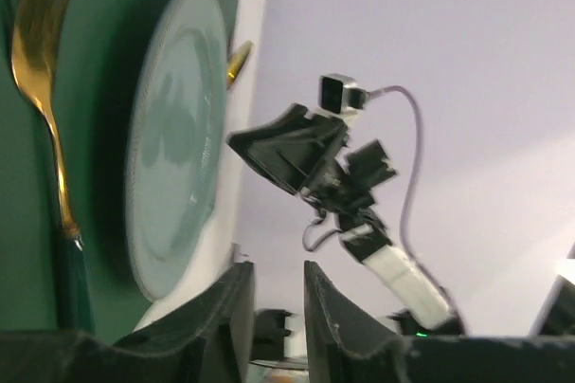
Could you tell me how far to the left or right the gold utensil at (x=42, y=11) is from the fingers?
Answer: From here, 0.077 metres left.
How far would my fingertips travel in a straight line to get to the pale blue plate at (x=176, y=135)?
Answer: About 0.166 metres straight-line.
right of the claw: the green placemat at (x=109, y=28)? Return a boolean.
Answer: false
